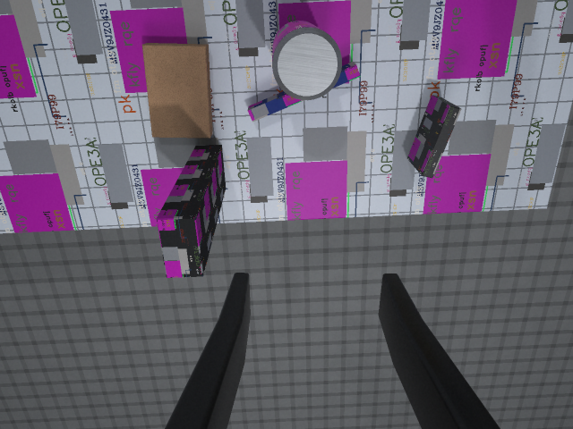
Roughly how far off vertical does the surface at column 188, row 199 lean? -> 0 deg
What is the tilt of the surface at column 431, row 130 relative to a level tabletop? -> 90 deg
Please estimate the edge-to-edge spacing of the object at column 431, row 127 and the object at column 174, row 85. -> 0.22 m
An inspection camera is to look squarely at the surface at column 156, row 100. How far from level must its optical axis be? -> 90 deg
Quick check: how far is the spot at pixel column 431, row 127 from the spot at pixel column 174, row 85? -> 0.27 m
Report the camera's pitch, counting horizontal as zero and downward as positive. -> 64 deg
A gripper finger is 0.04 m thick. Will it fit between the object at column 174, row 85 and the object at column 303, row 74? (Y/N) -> Y
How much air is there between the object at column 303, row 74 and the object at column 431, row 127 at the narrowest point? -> 0.12 m
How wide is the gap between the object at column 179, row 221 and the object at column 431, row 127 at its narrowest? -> 0.21 m
